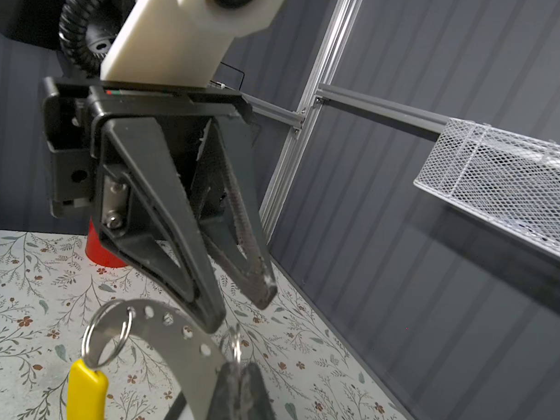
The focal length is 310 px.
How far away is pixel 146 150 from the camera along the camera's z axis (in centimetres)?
11.5

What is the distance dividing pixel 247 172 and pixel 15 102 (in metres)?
0.64

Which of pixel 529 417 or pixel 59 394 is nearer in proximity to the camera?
pixel 59 394

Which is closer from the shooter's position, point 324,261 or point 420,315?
point 420,315

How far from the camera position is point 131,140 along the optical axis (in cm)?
11.3

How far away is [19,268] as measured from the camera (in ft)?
1.59

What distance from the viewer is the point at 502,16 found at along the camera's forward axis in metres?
0.57

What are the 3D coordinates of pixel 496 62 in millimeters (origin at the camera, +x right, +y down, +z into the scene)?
(363, -238, 575)

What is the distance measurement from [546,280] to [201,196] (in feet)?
1.81

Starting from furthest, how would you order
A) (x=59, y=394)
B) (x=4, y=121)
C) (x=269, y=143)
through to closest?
(x=269, y=143) → (x=4, y=121) → (x=59, y=394)

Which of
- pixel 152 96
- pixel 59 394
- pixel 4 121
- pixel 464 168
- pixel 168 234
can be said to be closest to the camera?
pixel 168 234

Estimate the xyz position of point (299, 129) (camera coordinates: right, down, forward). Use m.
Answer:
(0.048, -0.217, 0.889)

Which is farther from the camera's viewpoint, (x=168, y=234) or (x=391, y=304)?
(x=391, y=304)

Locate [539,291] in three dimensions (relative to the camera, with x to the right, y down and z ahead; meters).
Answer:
(0.373, 0.111, 0.505)

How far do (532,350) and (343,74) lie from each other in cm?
65.4

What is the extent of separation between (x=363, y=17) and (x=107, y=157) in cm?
85.4

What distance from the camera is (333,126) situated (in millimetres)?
836

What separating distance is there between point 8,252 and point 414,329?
0.77 m

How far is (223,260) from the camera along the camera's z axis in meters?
0.15

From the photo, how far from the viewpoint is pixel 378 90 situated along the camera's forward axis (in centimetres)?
74.7

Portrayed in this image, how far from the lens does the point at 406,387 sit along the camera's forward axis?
635 millimetres

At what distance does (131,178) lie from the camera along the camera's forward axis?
115 millimetres

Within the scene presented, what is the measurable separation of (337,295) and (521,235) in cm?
42.4
